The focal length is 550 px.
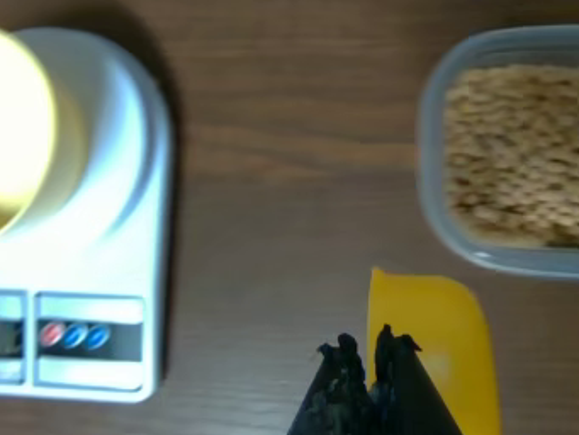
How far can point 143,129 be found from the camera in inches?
12.83

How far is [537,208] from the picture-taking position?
263mm

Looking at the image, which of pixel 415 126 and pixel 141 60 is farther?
pixel 141 60

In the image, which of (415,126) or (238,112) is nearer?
(415,126)

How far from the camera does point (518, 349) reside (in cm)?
30.8

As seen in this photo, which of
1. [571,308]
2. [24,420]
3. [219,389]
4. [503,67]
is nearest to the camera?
[503,67]

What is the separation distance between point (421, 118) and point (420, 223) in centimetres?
8.3

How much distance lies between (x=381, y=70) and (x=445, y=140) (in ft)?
0.291

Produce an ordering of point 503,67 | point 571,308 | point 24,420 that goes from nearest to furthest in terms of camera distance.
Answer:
1. point 503,67
2. point 571,308
3. point 24,420

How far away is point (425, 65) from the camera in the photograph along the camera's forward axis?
332 mm

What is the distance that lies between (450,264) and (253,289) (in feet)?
0.393

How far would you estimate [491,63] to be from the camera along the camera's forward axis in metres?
0.265

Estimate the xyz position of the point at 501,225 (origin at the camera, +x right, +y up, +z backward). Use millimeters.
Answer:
(106, -4, -264)

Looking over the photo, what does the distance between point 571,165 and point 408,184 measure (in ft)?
0.323

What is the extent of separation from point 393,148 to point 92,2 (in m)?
0.226

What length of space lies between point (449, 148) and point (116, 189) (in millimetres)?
188

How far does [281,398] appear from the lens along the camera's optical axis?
1.096ft

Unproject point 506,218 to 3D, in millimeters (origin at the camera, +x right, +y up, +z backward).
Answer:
(109, -1, -266)

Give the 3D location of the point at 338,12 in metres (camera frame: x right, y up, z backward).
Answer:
(0.032, 0.131, -0.346)

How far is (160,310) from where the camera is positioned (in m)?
0.339

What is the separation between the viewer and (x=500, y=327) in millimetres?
311

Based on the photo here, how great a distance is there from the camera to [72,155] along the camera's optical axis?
30.6 cm
